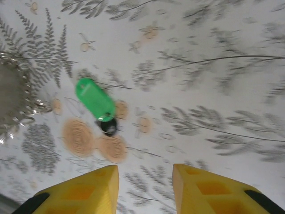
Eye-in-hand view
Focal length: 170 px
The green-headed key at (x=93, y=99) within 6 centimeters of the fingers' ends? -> no
